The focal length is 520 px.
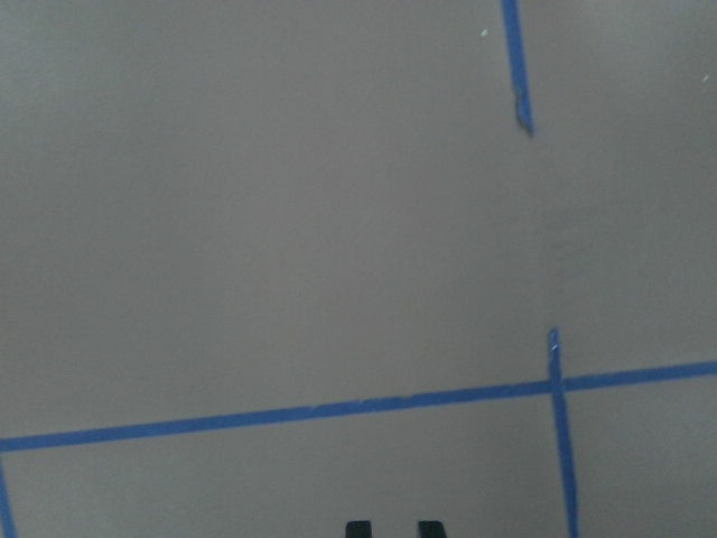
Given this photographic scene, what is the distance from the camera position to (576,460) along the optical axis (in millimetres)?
357

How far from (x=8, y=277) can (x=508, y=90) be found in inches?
14.32

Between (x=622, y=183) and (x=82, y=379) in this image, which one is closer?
(x=622, y=183)

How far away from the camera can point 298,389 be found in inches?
14.21

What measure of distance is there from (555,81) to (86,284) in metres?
0.343

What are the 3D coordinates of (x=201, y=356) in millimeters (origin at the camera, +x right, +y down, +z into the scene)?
(-109, 59, 361)

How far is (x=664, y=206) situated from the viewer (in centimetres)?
34.1

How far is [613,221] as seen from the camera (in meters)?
0.343

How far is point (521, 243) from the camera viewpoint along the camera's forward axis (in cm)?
34.7

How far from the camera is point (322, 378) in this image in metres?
0.360

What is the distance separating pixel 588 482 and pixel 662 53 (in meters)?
0.290

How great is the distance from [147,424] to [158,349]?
5.5 centimetres

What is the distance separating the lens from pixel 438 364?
356 mm

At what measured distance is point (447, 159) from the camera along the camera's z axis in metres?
0.344

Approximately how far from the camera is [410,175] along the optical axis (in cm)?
34.6

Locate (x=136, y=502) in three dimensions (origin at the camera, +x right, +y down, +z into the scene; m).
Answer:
(-0.159, 0.165, 0.371)

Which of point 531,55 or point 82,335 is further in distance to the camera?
point 82,335

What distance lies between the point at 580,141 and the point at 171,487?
1.203 feet

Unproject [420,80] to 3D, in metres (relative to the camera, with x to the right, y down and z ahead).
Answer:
(0.041, -0.125, 0.341)

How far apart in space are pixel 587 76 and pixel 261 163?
220 mm
